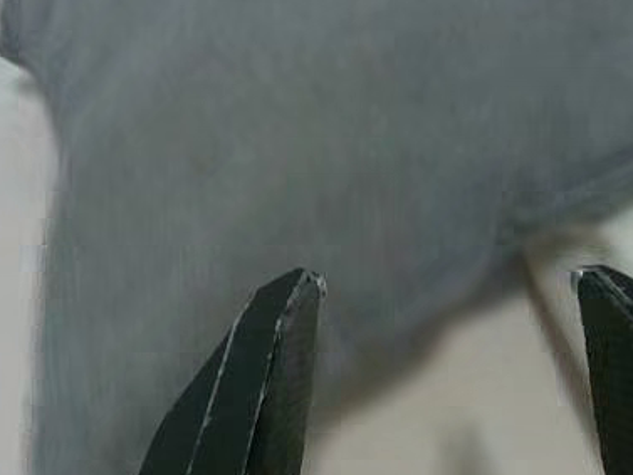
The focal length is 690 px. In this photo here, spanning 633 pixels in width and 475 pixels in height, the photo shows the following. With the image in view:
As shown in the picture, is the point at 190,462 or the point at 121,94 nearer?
the point at 190,462

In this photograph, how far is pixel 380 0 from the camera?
0.163 m

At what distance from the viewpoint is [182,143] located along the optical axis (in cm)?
17.6

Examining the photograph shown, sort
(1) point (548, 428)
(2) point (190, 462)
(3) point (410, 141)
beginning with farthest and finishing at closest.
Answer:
(1) point (548, 428) → (3) point (410, 141) → (2) point (190, 462)

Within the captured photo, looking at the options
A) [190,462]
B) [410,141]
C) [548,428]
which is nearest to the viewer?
[190,462]

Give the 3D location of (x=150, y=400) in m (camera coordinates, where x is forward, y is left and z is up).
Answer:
(0.163, 0.037, -0.037)

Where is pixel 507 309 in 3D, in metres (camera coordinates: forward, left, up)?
(0.240, -0.068, -0.026)

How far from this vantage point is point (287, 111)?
0.162 m

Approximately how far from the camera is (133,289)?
17.3 cm

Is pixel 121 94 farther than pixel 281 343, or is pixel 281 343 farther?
pixel 121 94

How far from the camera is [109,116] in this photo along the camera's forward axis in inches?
7.75

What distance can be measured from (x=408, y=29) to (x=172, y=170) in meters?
0.068

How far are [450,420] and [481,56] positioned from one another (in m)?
0.124

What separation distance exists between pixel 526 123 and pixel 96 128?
11.8 centimetres

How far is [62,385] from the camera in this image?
0.179 m

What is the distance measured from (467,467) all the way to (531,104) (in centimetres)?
11.9

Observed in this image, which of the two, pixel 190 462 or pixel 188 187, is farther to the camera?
pixel 188 187

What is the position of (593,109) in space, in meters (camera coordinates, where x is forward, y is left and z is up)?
(0.163, -0.069, 0.032)

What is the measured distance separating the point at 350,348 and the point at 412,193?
0.042 meters

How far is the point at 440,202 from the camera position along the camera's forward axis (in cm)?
15.9

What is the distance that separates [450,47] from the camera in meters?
0.156

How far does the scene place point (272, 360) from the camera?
0.084 meters

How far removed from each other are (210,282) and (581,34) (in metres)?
0.108
